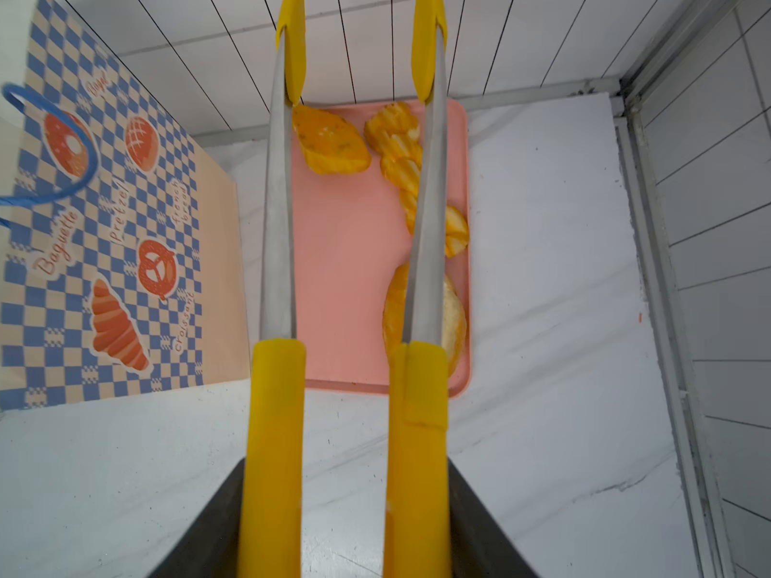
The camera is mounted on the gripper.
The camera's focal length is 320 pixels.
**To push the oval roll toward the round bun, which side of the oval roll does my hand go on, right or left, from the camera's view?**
Left

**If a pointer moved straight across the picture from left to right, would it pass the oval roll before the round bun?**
Yes

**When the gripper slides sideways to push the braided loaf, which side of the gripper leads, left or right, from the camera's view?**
Right

